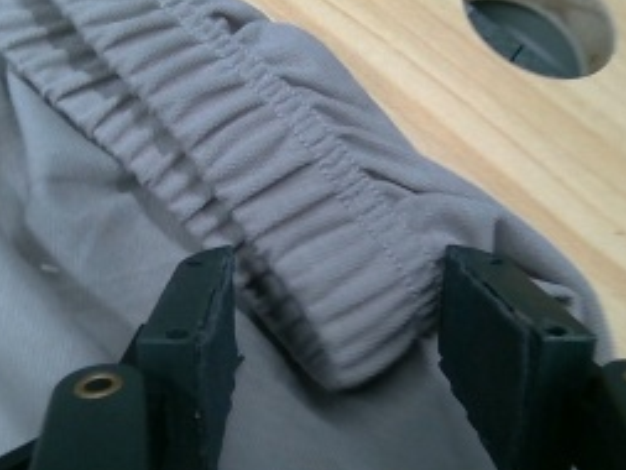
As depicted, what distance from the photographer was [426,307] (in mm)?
100

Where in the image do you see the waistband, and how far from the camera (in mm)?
[327, 238], 101 mm

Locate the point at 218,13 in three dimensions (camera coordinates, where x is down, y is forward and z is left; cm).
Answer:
(-5.7, 13.8, 2.4)

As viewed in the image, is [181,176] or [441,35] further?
[441,35]

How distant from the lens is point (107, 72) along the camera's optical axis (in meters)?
0.13

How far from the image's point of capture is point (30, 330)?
0.312ft

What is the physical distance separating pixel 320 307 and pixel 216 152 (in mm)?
39

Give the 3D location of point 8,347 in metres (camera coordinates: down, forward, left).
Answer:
(0.020, 0.094, 0.055)

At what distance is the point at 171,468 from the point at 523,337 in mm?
51

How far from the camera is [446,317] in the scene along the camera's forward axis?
3.80 inches

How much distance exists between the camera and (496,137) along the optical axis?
147 mm

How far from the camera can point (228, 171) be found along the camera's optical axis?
0.348ft

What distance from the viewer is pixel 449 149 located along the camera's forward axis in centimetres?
14.3

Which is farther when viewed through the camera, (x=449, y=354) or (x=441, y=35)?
(x=441, y=35)

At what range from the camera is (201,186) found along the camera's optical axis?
0.367ft

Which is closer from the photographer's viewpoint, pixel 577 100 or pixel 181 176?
pixel 181 176

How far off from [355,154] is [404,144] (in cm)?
1.6

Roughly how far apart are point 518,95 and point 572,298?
0.223 feet
